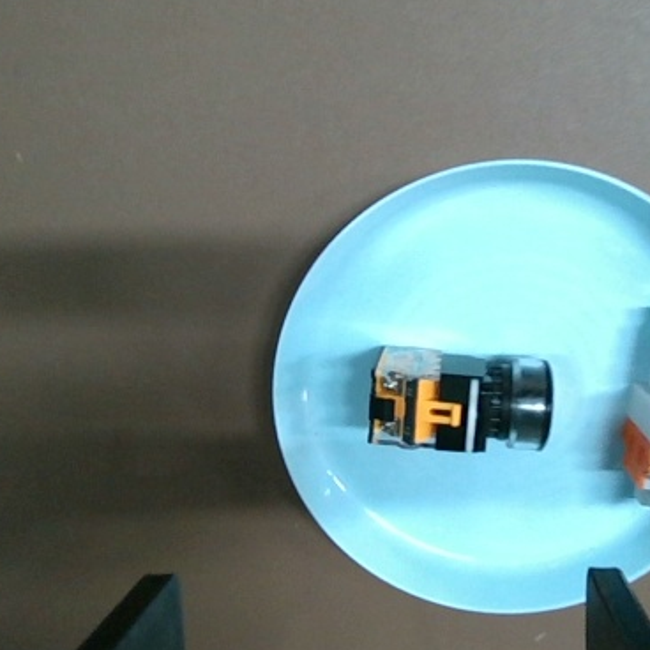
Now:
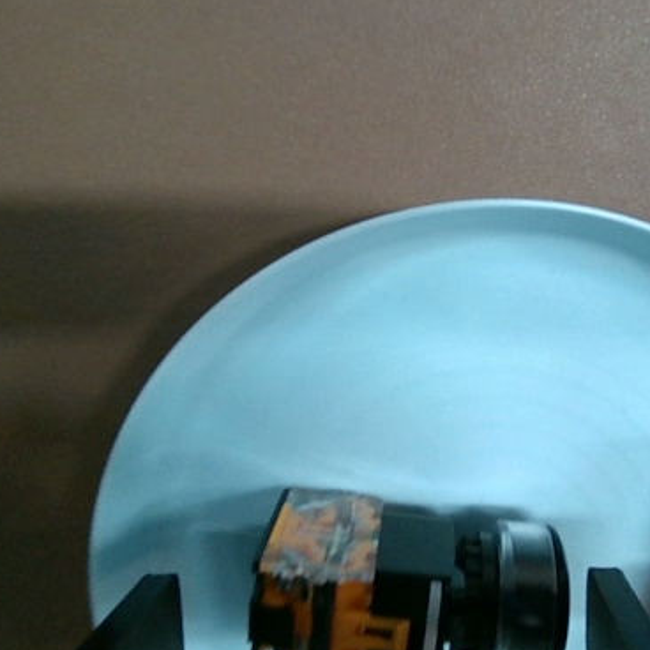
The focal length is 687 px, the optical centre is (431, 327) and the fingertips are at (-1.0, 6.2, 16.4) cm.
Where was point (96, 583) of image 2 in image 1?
[277, 399]
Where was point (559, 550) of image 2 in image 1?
[548, 372]
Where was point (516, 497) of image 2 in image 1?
[524, 349]
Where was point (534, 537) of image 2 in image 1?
[534, 366]
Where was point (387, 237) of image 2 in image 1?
[436, 188]
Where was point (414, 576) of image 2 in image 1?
[462, 376]
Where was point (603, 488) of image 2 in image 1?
[579, 342]
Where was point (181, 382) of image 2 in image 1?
[319, 282]
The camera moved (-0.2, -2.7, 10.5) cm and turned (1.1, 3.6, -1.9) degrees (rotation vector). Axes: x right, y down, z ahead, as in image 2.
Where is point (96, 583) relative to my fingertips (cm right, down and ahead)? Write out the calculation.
In image 1: (277, 399)
Lens distortion: small
With the camera's turn undone = (277, 399) rotated by (-1.1, -3.6, 1.9) degrees = (228, 408)
Disparity in y = 408 - 583 = -175 px
Pixels from centre = 408 - 327 = 81 px
Depth = (focal length * move down - pixels from centre * move ahead) / disparity = (687 * (-2.7) - 81 * 10.5) / (-175) = (-1854.9 - 850.5) / (-175) = -2705.4 / (-175) = 15.5 cm
Right of the camera = (x - centre x) * depth / focal length = (96 - 431) * 15.5 / 687 = -7.6 cm
Down from the camera = (y - centre y) * depth / focal length = (583 - 327) * 15.5 / 687 = 5.8 cm
Offset = (right, down, depth) - fingertips = (-7.6, 5.8, 15.5) - (-1.0, 6.2, 16.4) = (-6.6, -0.4, -0.9) cm
Would closing now pinch that exact spot? no
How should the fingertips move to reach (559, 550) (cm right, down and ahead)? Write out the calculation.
In image 1: (548, 372)
Lens distortion: small
With the camera's turn undone = (548, 372) rotated by (-1.1, -3.6, 1.9) degrees = (502, 388)
Disparity in y = 388 - 550 = -162 px
Pixels from centre = 388 - 327 = 61 px
Depth = (focal length * move down - pixels from centre * move ahead) / disparity = (687 * (-2.7) - 61 * 10.5) / (-162) = (-1854.9 - 640.5) / (-162) = -2495.4 / (-162) = 15.4 cm
Right of the camera = (x - centre x) * depth / focal length = (559 - 431) * 15.4 / 687 = 2.9 cm
Down from the camera = (y - centre y) * depth / focal length = (550 - 327) * 15.4 / 687 = 5.0 cm
Offset = (right, down, depth) - fingertips = (2.9, 5.0, 15.4) - (-1.0, 6.2, 16.4) = (3.9, -1.2, -1.0) cm
Would closing now pinch that exact spot? maybe
